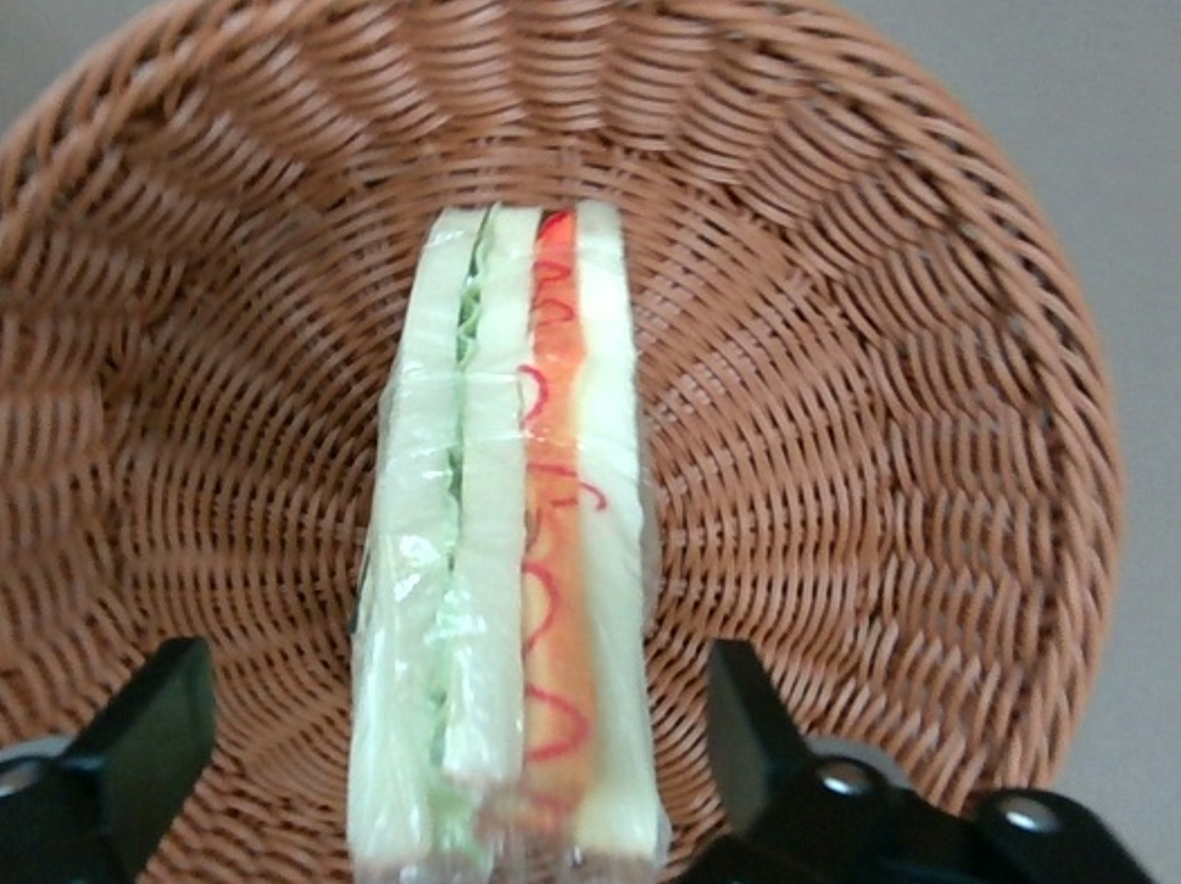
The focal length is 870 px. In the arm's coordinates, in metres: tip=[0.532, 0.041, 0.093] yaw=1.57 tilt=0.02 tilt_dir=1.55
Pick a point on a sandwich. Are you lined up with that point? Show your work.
Sandwich: pixel (506, 591)
Where the gripper would land: (466, 655)
Offset right in the image ≈ 0.007 m
Offset up in the image ≈ 0.018 m
Image right, in the arm's axes = (cos(yaw), sin(yaw)) = (cos(1.57), sin(1.57)) = (0.001, 1.000)
Image up, in the arm's axes = (-sin(yaw), cos(yaw)) = (-1.000, 0.001)
Move = offset right × image right + offset up × image up = 0.007 × (0.001, 1.000) + 0.018 × (-1.000, 0.001) = (-0.018, 0.007) m
Goal = tip + move = (0.532, 0.041) + (-0.018, 0.007) = (0.514, 0.048) m
Distance to move = √((-0.018)² + 0.007²) = 0.019 m
Lined up (within 0.02 m)? 0.019 < 0.02, so yes
